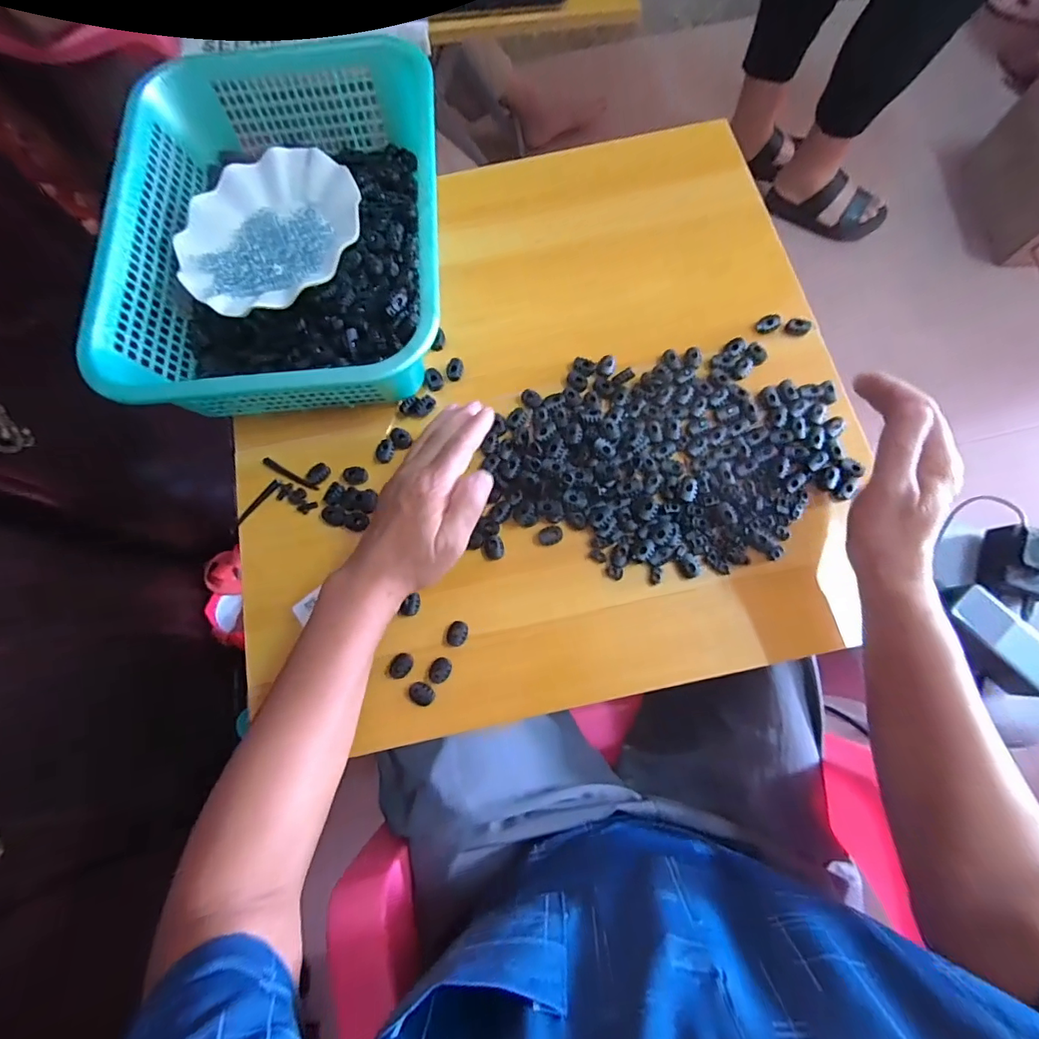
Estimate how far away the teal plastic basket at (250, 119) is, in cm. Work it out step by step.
Edge pixels: (264, 47), (262, 414)
Real span ≈ 36.4 cm
Span in the image = sqrt((264 - 262)^2 + (414 - 47)^2) = 367 px
Focal length ≈ 480 px
Depth = focal length * real span / span in the image = 480 * 36.4 / 367 = 47.6 cm
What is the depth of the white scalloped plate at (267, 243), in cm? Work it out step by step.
Edge pixels: (173, 238), (358, 238)
Real span ≈ 18.1 cm
Span in the image = 358 - 173 = 185 px
Depth = focal length * real span / span in the image = 480 * 18.1 / 185 = 47.0 cm
